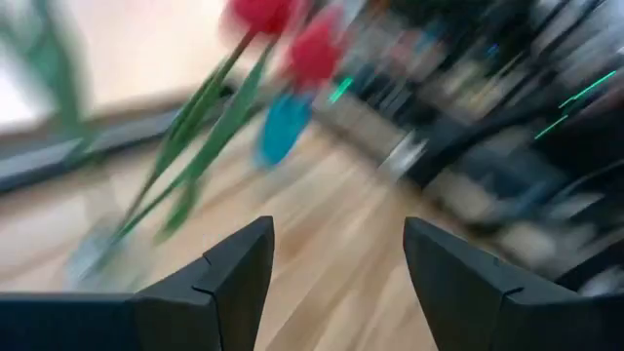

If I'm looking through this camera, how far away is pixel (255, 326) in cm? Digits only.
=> 8.3
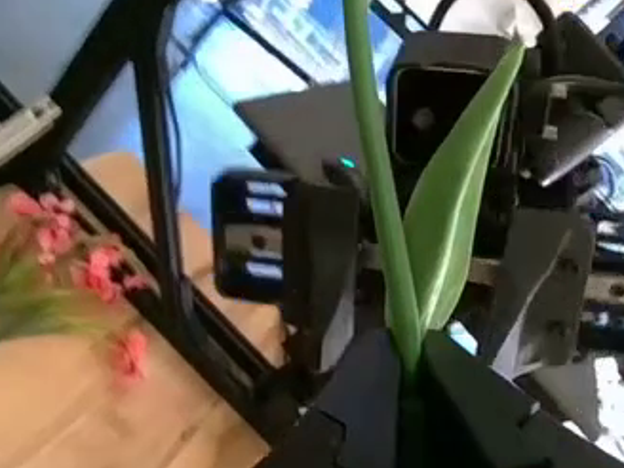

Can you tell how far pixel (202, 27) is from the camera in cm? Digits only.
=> 321.7
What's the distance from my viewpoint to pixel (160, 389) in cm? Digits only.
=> 62.7
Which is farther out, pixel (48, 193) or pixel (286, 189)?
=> pixel (48, 193)
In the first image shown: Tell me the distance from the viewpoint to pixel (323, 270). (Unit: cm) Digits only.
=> 45.9
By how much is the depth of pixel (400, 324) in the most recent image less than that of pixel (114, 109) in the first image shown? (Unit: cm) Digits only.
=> 42.6
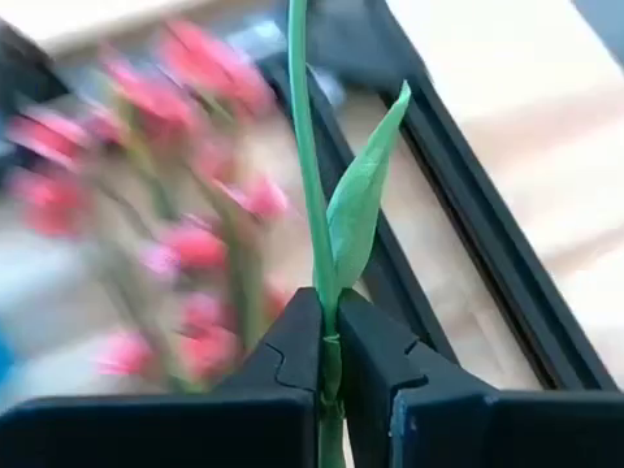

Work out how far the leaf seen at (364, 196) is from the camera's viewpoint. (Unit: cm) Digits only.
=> 11.5
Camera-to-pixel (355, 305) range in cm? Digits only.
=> 9.2
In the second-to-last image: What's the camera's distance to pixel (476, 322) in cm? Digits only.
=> 22.8
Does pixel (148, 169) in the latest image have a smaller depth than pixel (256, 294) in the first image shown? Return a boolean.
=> False
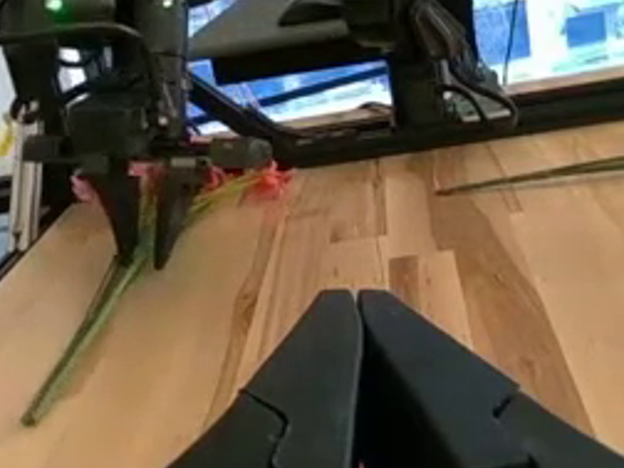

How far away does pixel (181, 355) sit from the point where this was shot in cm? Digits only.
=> 49.0
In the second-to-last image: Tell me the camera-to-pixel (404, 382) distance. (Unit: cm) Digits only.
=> 6.2
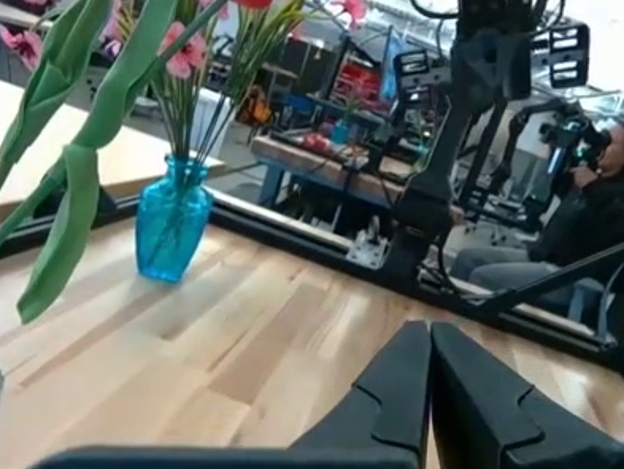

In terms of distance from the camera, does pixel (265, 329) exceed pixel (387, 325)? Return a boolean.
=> False
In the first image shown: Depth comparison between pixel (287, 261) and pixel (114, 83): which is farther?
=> pixel (114, 83)
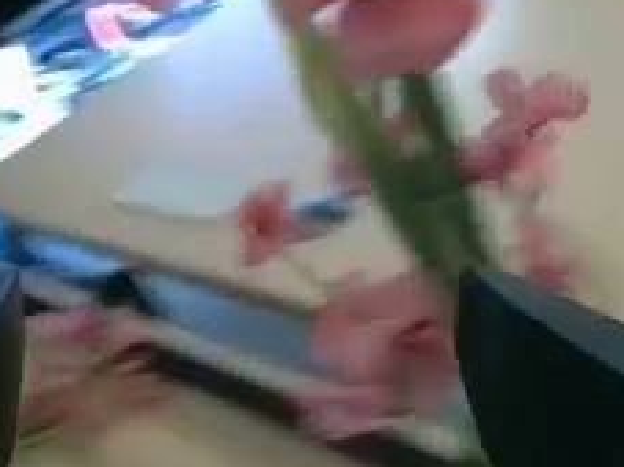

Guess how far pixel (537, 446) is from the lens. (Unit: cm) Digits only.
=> 9.4
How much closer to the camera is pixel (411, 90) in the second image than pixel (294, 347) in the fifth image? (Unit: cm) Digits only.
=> 28.3
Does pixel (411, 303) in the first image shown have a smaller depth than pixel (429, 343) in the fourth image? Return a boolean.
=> False
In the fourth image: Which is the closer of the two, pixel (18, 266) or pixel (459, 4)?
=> pixel (18, 266)
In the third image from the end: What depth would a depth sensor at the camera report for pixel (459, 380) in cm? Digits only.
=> 7.8
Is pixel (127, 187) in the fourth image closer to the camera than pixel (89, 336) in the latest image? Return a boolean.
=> True
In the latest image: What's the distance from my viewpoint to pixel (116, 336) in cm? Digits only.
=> 69.5
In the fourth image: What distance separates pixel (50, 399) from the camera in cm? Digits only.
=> 46.8
